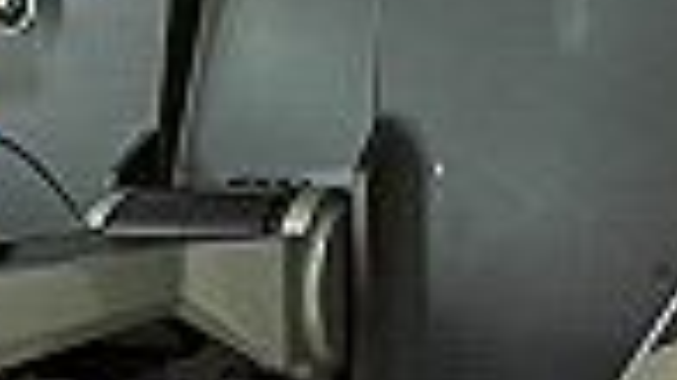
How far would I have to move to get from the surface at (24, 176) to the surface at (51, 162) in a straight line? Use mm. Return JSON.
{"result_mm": 27}
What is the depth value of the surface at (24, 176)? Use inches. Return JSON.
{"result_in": 21.9}
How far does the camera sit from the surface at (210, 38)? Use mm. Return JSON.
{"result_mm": 544}
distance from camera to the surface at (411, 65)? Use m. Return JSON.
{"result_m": 0.430}
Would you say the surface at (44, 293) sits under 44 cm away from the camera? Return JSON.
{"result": true}
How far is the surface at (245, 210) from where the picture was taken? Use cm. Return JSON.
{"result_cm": 36.9}
